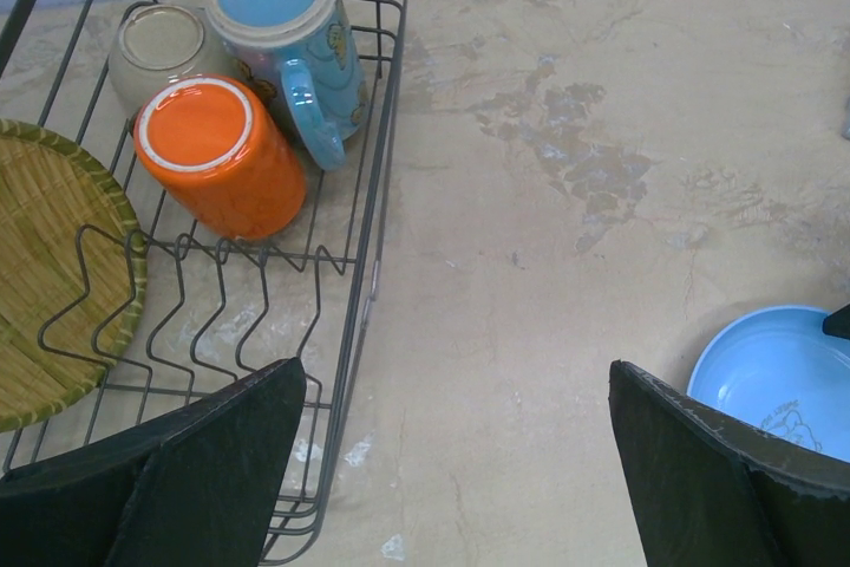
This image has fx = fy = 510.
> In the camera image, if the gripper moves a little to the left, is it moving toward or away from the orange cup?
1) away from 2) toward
2) toward
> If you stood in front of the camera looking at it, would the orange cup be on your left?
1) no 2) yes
1) no
